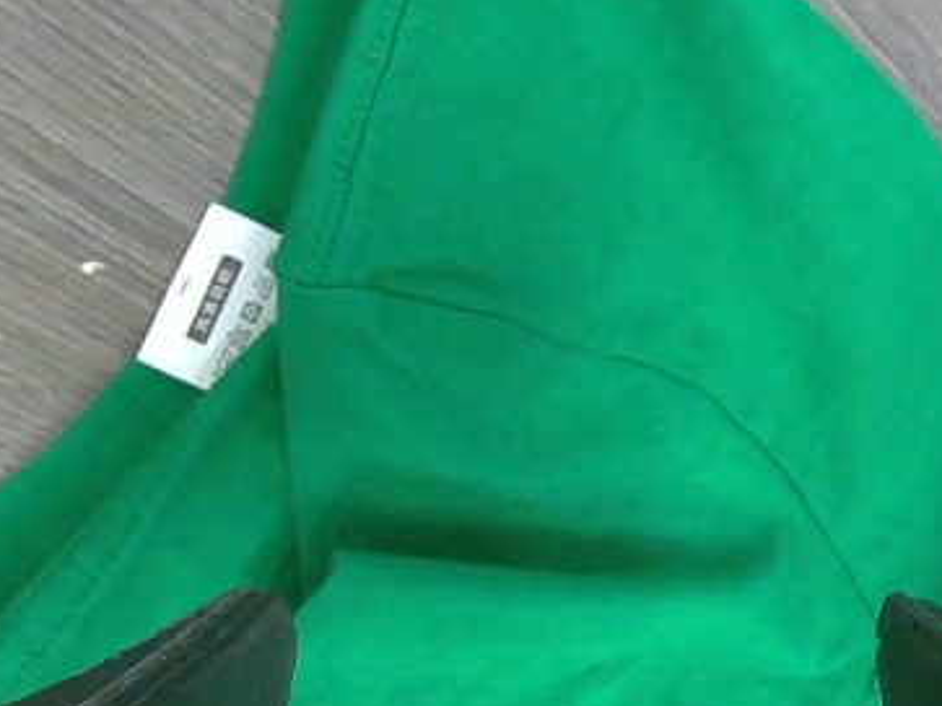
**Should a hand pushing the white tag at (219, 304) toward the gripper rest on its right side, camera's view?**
no

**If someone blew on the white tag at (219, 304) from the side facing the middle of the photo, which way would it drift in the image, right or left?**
left

